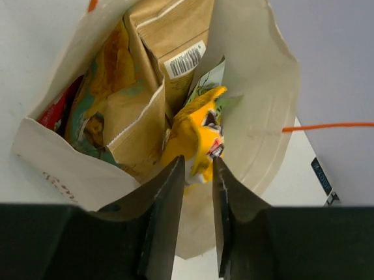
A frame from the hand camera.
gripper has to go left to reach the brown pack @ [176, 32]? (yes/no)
Yes
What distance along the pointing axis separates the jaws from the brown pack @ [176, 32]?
Along the tool axis, the brown pack @ [176, 32] sits beyond the tool tip by 12.3 centimetres.
